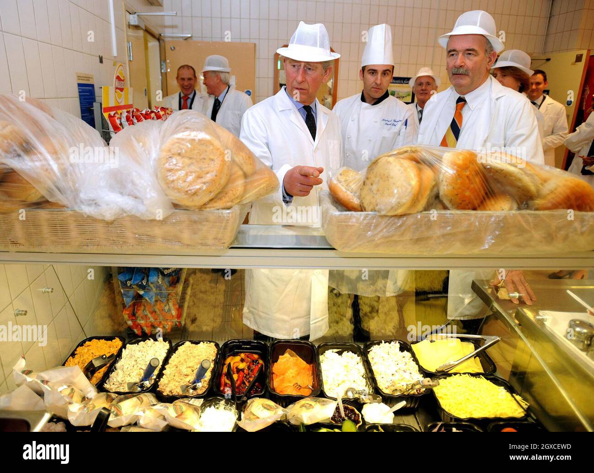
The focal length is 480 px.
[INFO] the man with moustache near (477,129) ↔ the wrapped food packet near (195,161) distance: 1.34 m
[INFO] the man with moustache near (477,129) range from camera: 1.95 m
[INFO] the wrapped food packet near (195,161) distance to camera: 1.05 m
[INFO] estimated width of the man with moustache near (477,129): 0.47 m
